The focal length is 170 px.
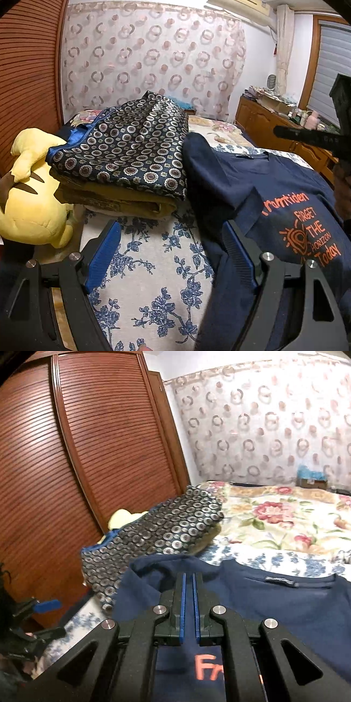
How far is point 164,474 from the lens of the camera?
3.987ft

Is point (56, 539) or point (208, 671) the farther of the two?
point (56, 539)

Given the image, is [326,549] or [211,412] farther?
[211,412]

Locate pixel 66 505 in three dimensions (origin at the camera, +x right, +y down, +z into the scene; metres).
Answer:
(-0.558, -0.110, 0.722)

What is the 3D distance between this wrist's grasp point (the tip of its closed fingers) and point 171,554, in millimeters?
175

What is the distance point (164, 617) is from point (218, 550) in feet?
0.99

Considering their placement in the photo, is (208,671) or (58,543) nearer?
(208,671)

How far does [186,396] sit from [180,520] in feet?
6.67

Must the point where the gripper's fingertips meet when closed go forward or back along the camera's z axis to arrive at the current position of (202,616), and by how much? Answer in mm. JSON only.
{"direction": "back", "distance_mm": 52}

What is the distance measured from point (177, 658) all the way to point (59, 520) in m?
0.81

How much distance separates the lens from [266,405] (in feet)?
3.92

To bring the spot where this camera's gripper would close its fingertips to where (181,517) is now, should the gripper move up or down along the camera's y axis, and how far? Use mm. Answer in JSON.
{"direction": "up", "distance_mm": 61}

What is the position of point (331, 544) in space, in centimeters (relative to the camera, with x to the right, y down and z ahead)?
(69.3, 7.3, 50.3)

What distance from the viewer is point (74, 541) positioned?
772mm

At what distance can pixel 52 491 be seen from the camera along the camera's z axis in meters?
0.65

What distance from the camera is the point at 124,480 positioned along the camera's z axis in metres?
0.95

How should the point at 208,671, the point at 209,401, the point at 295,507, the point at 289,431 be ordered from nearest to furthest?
the point at 208,671
the point at 295,507
the point at 289,431
the point at 209,401

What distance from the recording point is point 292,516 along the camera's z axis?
77.2 cm

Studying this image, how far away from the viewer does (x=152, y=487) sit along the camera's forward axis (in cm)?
112.7

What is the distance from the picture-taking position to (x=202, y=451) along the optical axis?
199.0cm

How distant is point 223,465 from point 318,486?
116.2 cm

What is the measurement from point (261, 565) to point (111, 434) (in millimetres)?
977

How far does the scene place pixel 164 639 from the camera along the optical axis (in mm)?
64

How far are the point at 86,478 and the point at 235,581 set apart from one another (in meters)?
0.83

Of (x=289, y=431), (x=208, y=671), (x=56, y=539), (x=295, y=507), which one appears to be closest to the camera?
(x=208, y=671)

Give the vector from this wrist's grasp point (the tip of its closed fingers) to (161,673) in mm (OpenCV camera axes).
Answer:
(-38, 158, 36)

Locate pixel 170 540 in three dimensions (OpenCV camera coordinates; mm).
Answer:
(-9, 27, 317)
